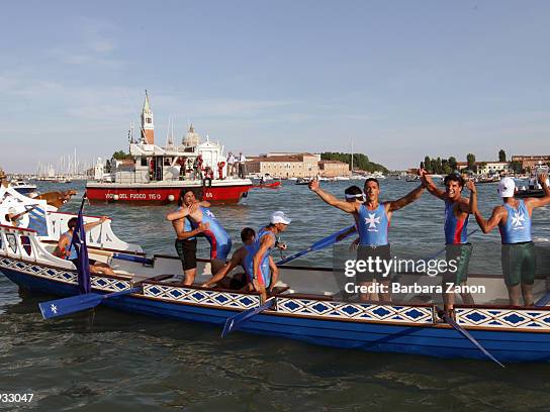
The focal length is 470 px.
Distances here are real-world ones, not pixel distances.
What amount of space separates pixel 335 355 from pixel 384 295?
1.23m

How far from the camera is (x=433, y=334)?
21.3 ft

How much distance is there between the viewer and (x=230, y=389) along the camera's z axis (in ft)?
21.1

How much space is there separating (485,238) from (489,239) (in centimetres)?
17

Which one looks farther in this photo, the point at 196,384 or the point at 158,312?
the point at 158,312

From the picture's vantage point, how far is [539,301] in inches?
276

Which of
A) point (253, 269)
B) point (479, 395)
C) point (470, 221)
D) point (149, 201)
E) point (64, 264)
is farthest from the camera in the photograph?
point (149, 201)

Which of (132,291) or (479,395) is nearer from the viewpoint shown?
(479,395)

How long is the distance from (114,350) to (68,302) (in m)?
1.16

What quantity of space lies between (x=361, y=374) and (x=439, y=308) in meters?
1.43

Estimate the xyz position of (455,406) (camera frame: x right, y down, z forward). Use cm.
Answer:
(221, 245, 580)

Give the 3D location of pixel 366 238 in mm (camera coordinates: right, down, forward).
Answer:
(1275, 458, 6612)

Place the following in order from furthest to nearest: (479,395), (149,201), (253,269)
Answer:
1. (149,201)
2. (253,269)
3. (479,395)

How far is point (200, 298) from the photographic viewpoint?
25.9 ft

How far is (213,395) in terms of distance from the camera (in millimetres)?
6312

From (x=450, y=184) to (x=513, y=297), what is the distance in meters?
1.85

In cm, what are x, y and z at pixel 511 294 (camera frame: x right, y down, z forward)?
(323, 121, 648)

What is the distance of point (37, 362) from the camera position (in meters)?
7.40

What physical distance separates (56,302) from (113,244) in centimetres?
407

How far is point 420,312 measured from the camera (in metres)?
6.38

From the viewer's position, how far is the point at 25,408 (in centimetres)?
604

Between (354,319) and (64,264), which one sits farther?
(64,264)

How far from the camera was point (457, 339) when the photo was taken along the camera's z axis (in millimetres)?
6439
